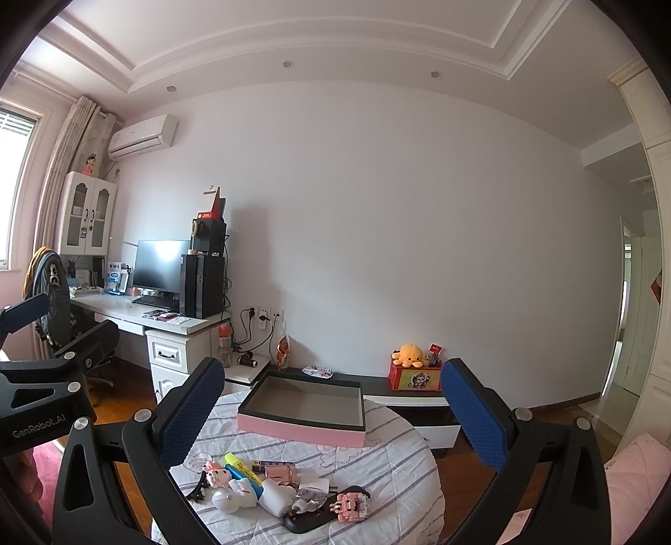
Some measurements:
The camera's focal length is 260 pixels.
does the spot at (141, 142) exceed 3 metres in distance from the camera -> Nope.
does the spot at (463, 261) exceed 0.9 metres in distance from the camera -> Yep.
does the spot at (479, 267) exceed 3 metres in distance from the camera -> Nope.
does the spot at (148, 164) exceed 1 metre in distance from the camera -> Yep.
